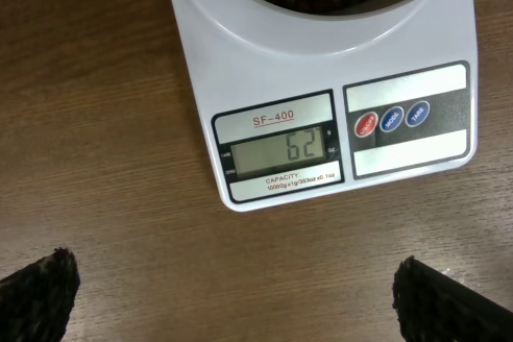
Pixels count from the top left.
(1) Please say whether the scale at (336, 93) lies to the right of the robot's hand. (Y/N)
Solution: Y
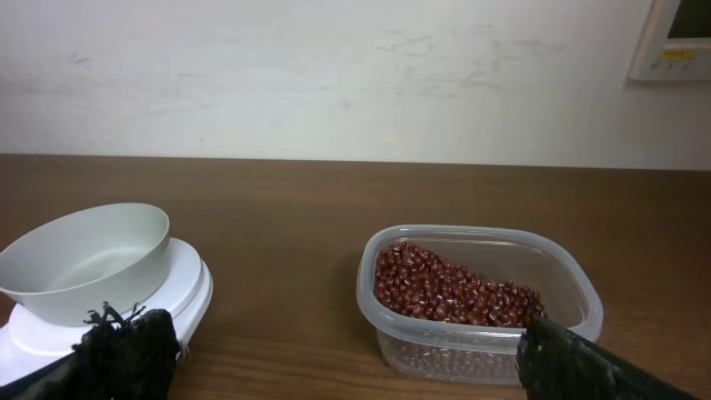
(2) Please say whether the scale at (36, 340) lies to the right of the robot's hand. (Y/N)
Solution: N
